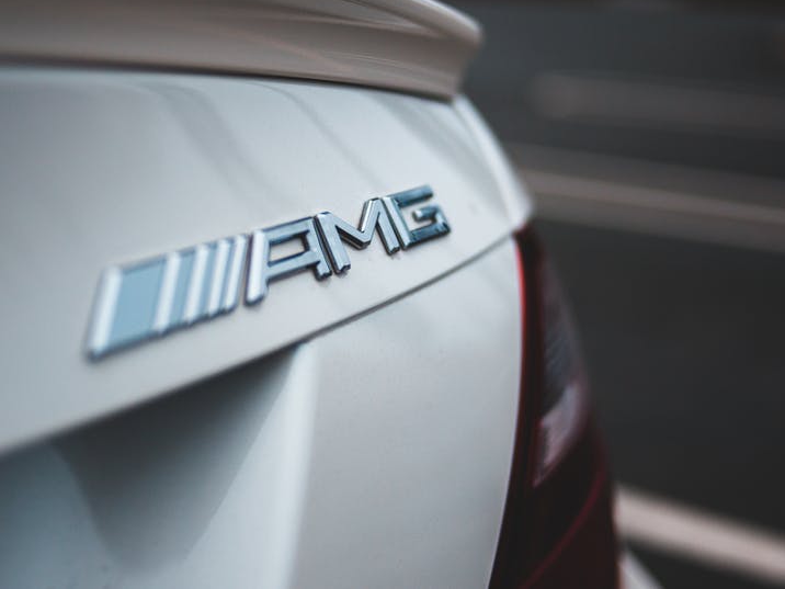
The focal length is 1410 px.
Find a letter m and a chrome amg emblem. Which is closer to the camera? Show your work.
Letter m: pixel (355, 234), depth ≈ 47.7 cm
Chrome amg emblem: pixel (246, 268), depth ≈ 42.7 cm
Compare the depths: 42.7 < 47.7
Closer to the camera: chrome amg emblem
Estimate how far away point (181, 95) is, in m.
0.427
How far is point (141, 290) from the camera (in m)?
0.395
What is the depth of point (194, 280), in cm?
41.1
